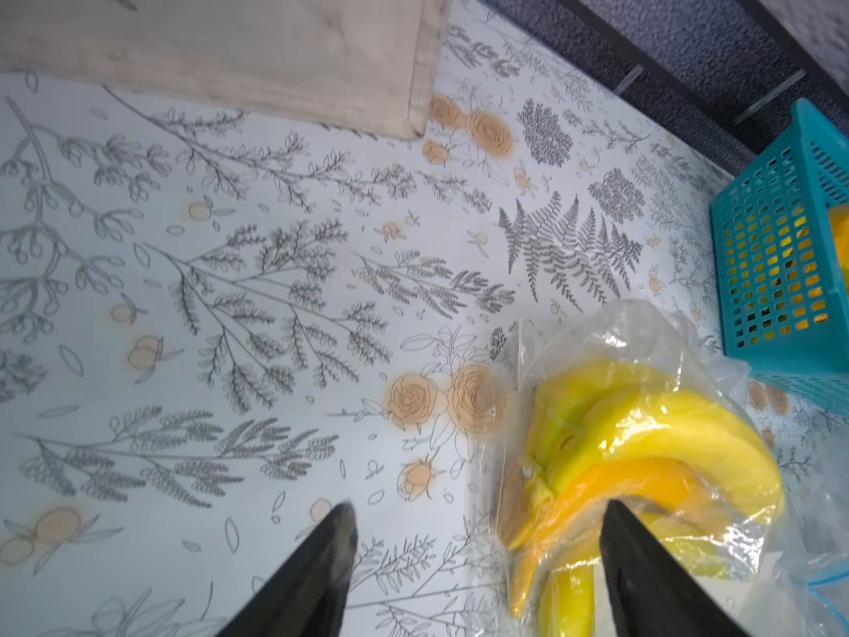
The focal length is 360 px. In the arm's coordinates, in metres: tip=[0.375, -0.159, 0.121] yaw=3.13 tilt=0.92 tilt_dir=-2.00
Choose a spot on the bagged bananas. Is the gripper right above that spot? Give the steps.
Bagged bananas: pixel (648, 441)
Going straight down, the gripper lands at: (377, 488)
Offset right in the picture: about 0.104 m
Offset up in the picture: about 0.020 m
Picture right, in the arm's axes = (cos(yaw), sin(yaw)) = (cos(3.13), sin(3.13)) = (-1.000, 0.012)
Picture up, in the arm's axes = (-sin(yaw), cos(yaw)) = (-0.012, -1.000)
Move = offset right * picture right + offset up * picture up = 0.104 * (-1.000, 0.012) + 0.020 * (-0.012, -1.000) = (-0.104, -0.019) m
New position = tip + move = (0.375, -0.159) + (-0.104, -0.019) = (0.271, -0.178) m
Length of the move = sqrt((-0.104)^2 + (-0.019)^2) = 0.106 m
Lined up (within 0.02 m)? 0.106 >= 0.02, so no
